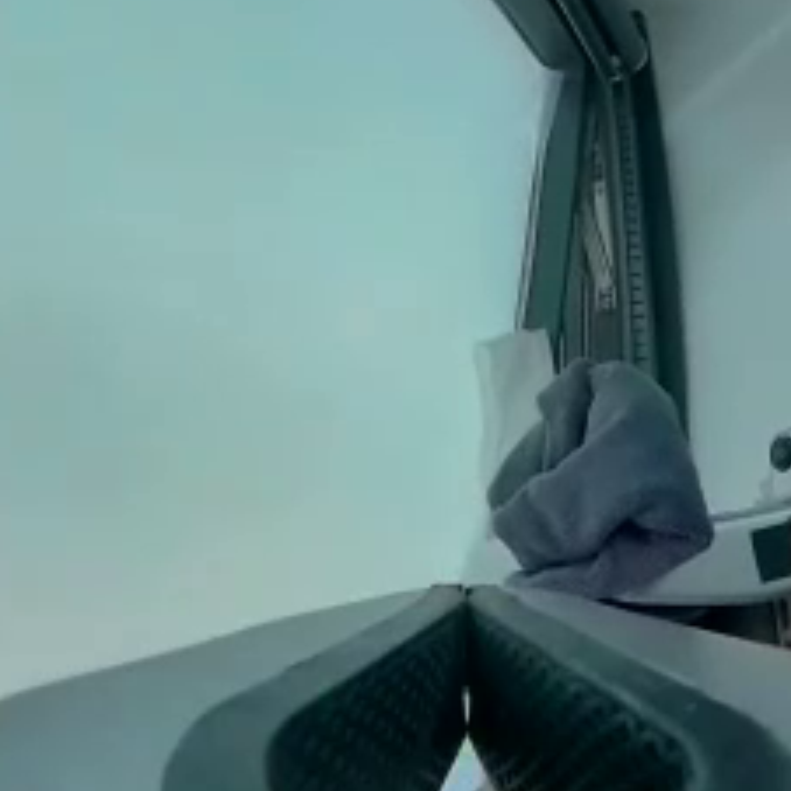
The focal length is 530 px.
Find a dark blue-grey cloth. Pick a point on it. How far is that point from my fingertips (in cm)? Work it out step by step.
Where the fingertips would meet: at (493, 572), depth ≈ 11.0 cm
Dark blue-grey cloth: at (593, 502), depth ≈ 15.4 cm
Forward = object depth - fingertip depth = 15.4 - 11.0 = 4.4 cm
Right of the fingertips ≈ 3.4 cm
Down from the fingertips ≈ -0.1 cm
Total distance = √(forward² + right² + down²) = √(4.4² + 3.4² + (-0.1)²) = 5.6 cm
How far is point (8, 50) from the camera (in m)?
0.19
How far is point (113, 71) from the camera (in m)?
0.23
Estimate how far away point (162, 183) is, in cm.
26.5
